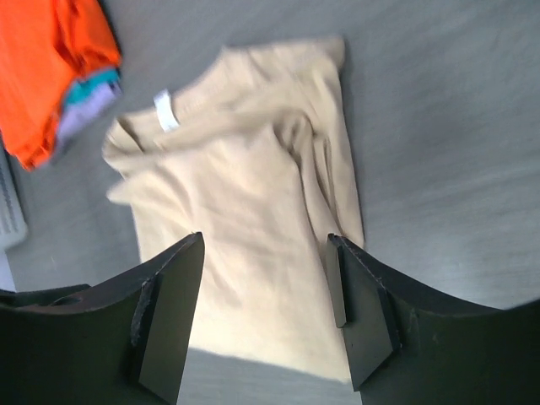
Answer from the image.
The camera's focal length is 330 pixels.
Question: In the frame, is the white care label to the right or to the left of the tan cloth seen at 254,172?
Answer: left

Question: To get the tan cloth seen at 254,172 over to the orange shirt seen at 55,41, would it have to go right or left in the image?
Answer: left

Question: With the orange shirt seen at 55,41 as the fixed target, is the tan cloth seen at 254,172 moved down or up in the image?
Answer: up

